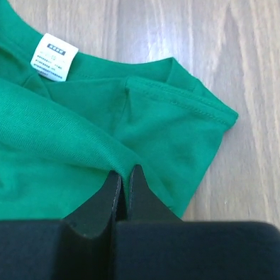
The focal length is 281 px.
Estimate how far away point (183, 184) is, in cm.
19.0
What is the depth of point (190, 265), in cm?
3.1
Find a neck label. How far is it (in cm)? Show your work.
Position in the image: (55, 56)
Endpoints: (45, 77), (61, 40)
Span in the image = √((61 − 45)² + (77 − 40)²) = 40 px
Physical span ≈ 2.9 cm
Distance from the camera = focal length × physical span / span in the image = 281 × 2.9 / 40 = 20.4 cm
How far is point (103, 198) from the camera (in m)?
0.099
